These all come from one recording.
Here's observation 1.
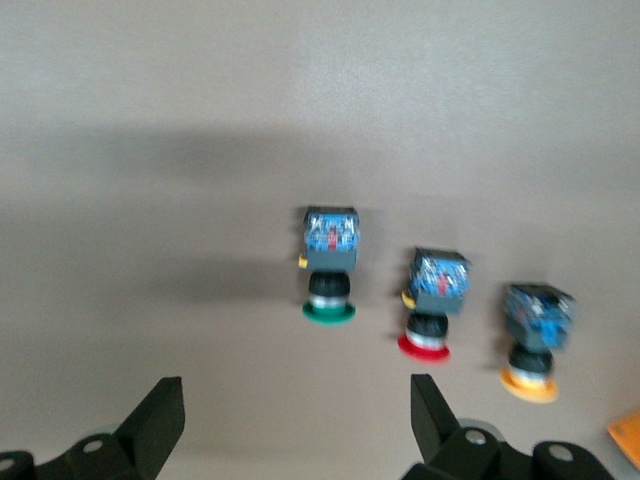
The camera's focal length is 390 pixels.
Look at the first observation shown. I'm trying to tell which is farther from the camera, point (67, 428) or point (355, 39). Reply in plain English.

Of point (67, 428) and point (355, 39), the one farther from the camera is point (67, 428).

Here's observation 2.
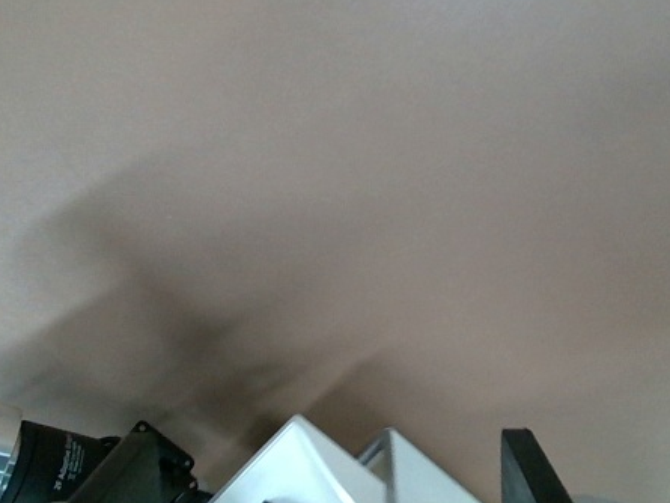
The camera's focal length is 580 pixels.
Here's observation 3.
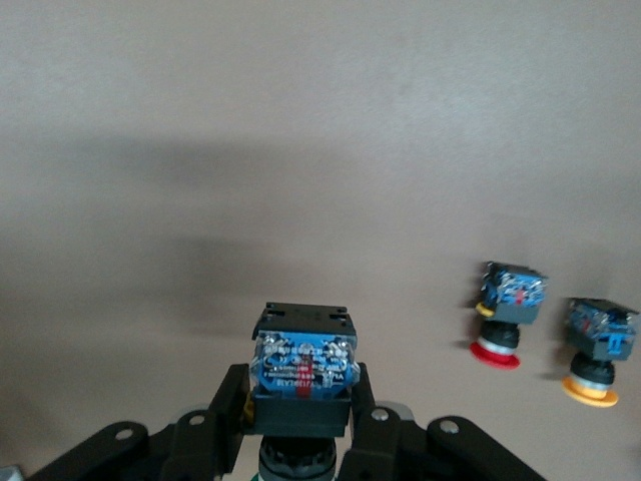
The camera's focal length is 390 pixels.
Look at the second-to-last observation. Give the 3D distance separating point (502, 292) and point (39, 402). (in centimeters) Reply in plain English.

In the real scene, point (502, 292) and point (39, 402) are separated by 43.3 cm, point to point.

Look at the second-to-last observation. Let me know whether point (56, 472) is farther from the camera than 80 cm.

no

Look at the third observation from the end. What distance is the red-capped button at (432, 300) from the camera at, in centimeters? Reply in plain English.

Judging by eye, the red-capped button at (432, 300) is 26.2 cm from the camera.

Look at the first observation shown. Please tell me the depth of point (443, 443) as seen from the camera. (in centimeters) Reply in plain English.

Point (443, 443) sits 10.8 cm from the camera.

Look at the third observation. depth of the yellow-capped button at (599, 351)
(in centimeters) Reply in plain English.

The distance from the camera to the yellow-capped button at (599, 351) is 28.6 cm.

